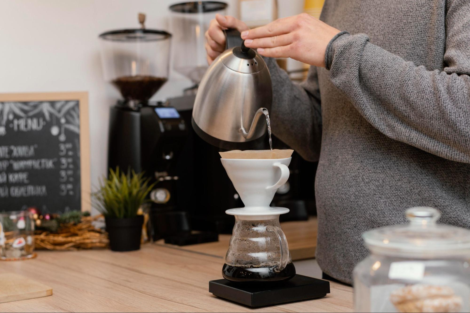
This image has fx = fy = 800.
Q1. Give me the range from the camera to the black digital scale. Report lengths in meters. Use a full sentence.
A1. The depth of the black digital scale is 1.20 metres.

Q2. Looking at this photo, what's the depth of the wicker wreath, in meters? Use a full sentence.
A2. From where the picture was taken, the wicker wreath is about 1.78 metres away.

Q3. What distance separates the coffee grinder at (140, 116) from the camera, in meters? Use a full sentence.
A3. From the viewpoint of this photo, the coffee grinder at (140, 116) is 1.90 metres away.

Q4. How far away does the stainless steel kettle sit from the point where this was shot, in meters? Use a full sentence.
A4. The stainless steel kettle lies at roughly 1.33 metres from the camera.

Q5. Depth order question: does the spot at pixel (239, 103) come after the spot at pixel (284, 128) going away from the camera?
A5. no

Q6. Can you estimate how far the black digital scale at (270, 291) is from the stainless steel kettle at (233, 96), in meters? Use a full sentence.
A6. A straight line from the stainless steel kettle at (233, 96) to the black digital scale at (270, 291) would be 0.33 metres long.

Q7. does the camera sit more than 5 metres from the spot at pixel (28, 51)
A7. no

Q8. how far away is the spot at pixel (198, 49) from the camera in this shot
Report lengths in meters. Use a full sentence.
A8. The spot at pixel (198, 49) appears at a camera distance of 2.13 metres.

